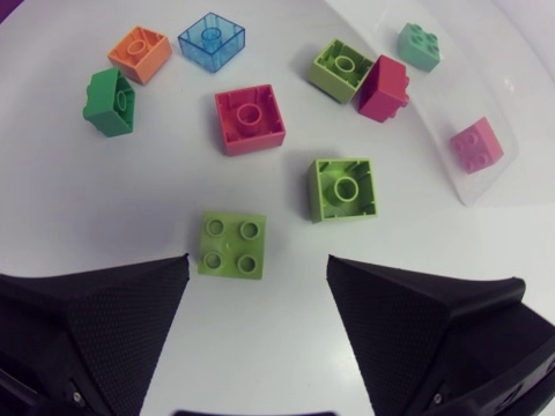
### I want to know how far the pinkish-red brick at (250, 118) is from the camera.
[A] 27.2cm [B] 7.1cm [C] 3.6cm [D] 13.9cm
[D]

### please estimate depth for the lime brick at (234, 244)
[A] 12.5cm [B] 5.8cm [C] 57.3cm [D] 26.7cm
[A]

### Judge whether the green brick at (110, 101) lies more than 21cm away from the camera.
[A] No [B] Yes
[A]

